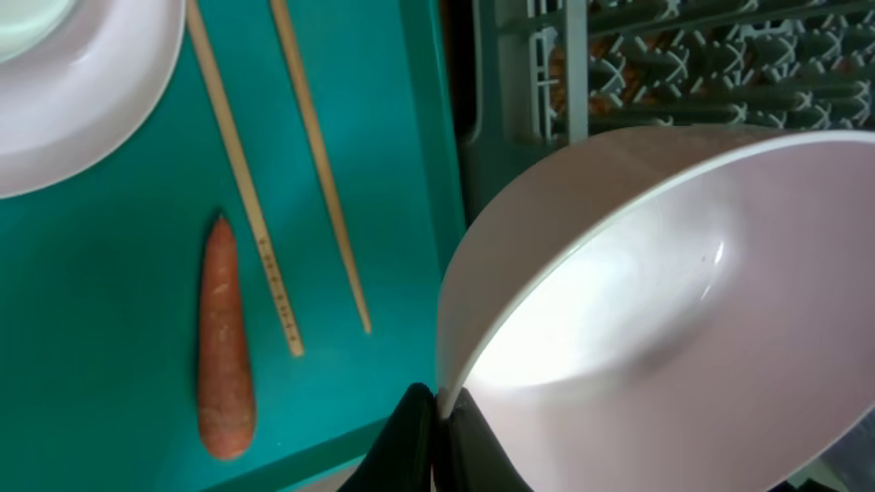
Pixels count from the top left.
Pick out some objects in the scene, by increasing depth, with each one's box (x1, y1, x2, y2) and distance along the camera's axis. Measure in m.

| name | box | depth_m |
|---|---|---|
| pink plate | [0, 0, 185, 198] | 0.189 |
| gray dish rack | [459, 0, 875, 217] | 0.197 |
| teal tray | [0, 0, 463, 491] | 0.213 |
| orange carrot | [197, 217, 256, 459] | 0.229 |

